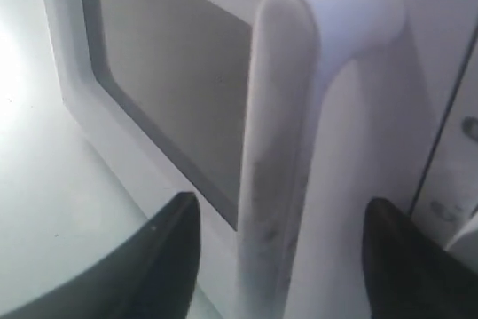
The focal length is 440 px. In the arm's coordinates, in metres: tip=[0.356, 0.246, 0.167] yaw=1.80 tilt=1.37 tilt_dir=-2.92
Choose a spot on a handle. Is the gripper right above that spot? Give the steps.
Handle: pixel (284, 95)
Spot straight below the gripper: (280, 228)
Offset right in the image ≈ -0.003 m
Offset up in the image ≈ 0.006 m
Image right, in the arm's axes = (cos(yaw), sin(yaw)) = (cos(1.80), sin(1.80)) = (-0.227, 0.974)
Image up, in the arm's axes = (-sin(yaw), cos(yaw)) = (-0.974, -0.227)
Move = offset right × image right + offset up × image up = -0.003 × (-0.227, 0.974) + 0.006 × (-0.974, -0.227) = (-0.005, -0.004) m
Target = tip + move = (0.356, 0.246) + (-0.005, -0.004) = (0.351, 0.242) m
Length of the move = √((-0.005)² + (-0.004)²) = 0.006 m
Lined up (within 0.02 m)? 0.006 < 0.02, so yes
